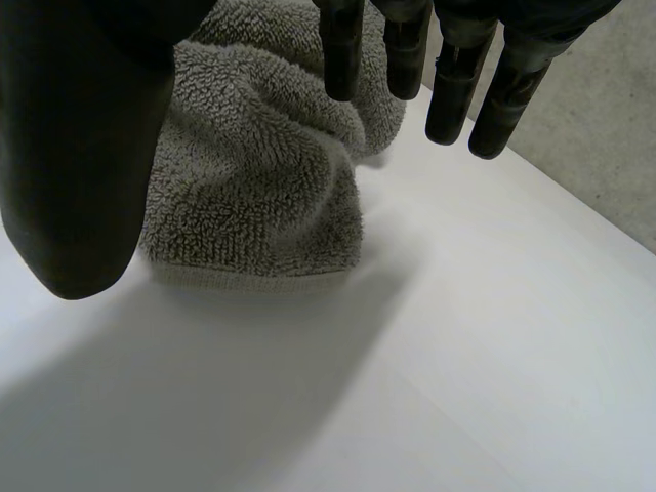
Question: Depth of the spot at pixel (483, 369) from the viewer? Use a full sentence.
Answer: The estimated depth of the spot at pixel (483, 369) from the camera is 7.7 in.

Question: Depth of the spot at pixel (288, 318) from the viewer? Use a full sentence.
Answer: The estimated depth of the spot at pixel (288, 318) from the camera is 6.5 in.

Question: Depth of the spot at pixel (176, 403) from the viewer? Use a full sentence.
Answer: The estimated depth of the spot at pixel (176, 403) from the camera is 4.8 in.

Question: Depth of the spot at pixel (80, 393) from the viewer? Use a full sentence.
Answer: The estimated depth of the spot at pixel (80, 393) from the camera is 4.4 in.

